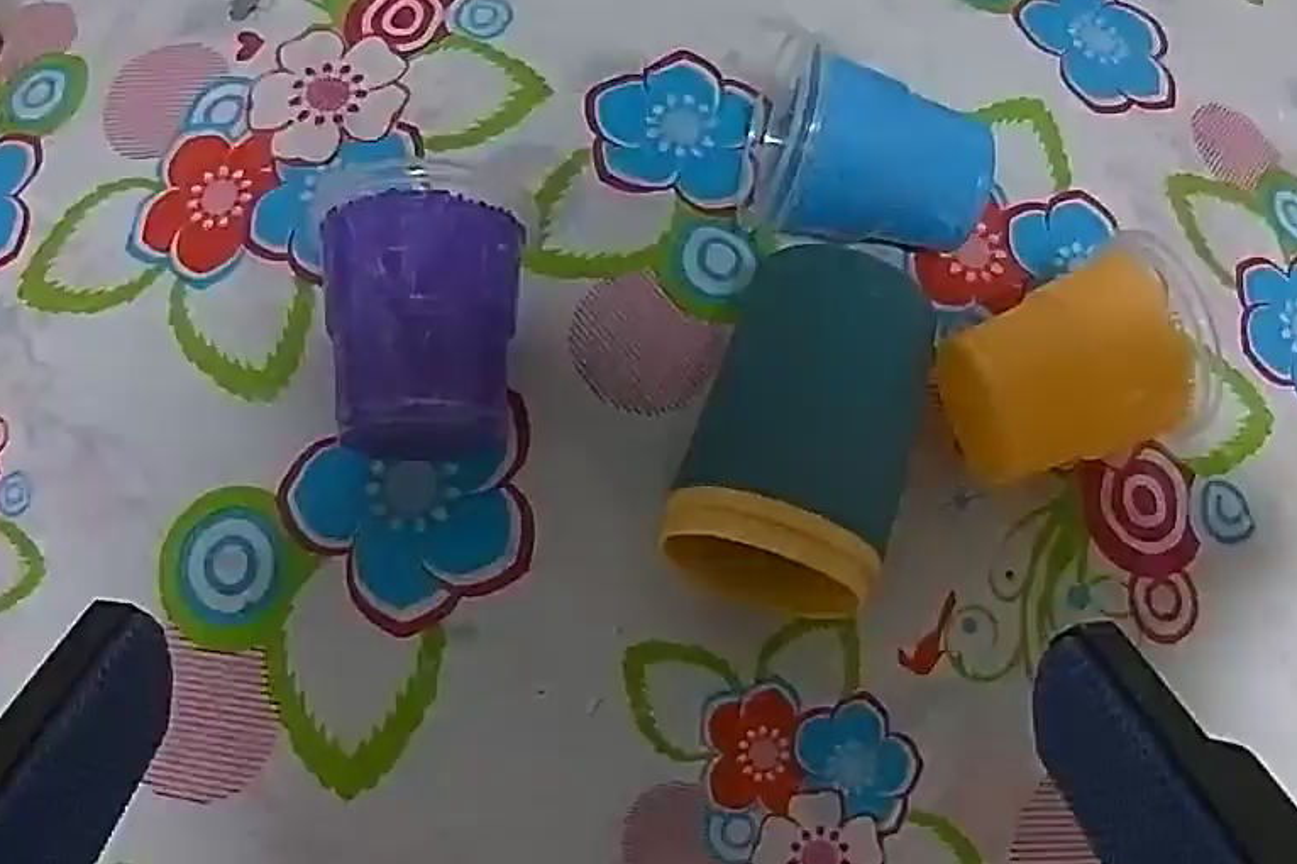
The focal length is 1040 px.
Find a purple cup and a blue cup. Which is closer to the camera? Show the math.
Purple cup: at (419, 329), depth ≈ 30.8 cm
Blue cup: at (884, 151), depth ≈ 34.4 cm
Compare the depths: 30.8 < 34.4
Answer: purple cup
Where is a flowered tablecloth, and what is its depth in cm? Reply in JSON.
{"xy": [520, 829], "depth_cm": 28.5}
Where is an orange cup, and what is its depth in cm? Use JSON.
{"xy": [1070, 346], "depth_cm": 30.6}
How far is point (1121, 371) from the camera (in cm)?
30.0
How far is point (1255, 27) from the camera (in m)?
0.470
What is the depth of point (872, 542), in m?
0.284
